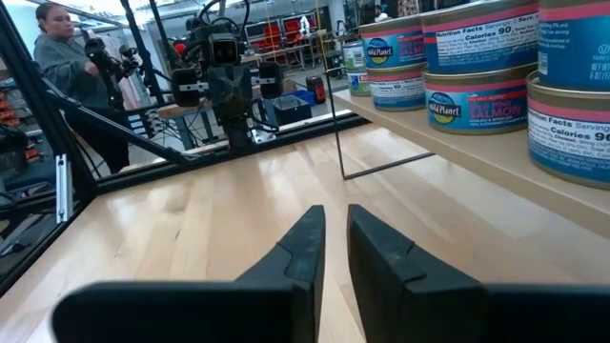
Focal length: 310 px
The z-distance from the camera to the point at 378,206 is 42.6cm.
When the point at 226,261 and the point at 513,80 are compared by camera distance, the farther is the point at 226,261.
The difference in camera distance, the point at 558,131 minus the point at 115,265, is -26.9cm.
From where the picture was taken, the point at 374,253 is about 7.6cm away.
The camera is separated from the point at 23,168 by 191.2cm.
